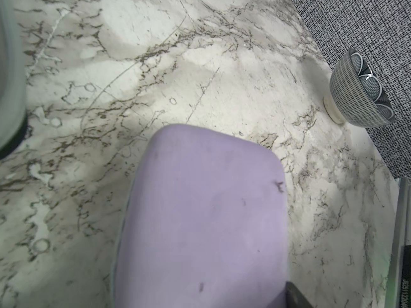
### What's the forward offset of the blue patterned bowl @ (361, 91) from the fingertips along the tool axis? Roughly is fine.
around 0.23 m

### Teleop check: in the wrist view, should I jog up or down to line up with the blue patterned bowl @ (361, 91), and how far? Roughly is fine.
up: 0.05 m

### Horizontal alignment with the blue patterned bowl @ (361, 91) requires moving which way, left or right?
right

